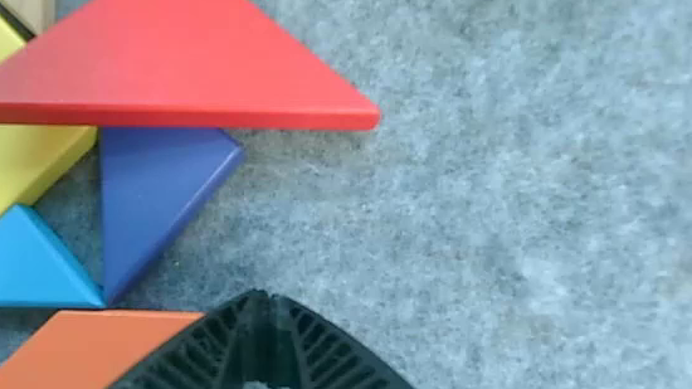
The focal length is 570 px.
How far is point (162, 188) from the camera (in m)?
0.132
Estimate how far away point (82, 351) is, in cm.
12.7
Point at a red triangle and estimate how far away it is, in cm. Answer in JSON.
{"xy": [159, 56], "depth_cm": 12.9}
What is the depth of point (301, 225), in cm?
13.9
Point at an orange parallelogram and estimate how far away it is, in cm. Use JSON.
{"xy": [69, 365], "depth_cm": 12.7}
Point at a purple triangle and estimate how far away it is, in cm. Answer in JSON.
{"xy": [154, 190], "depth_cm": 13.2}
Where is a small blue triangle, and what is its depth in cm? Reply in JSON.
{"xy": [8, 264], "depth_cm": 13.3}
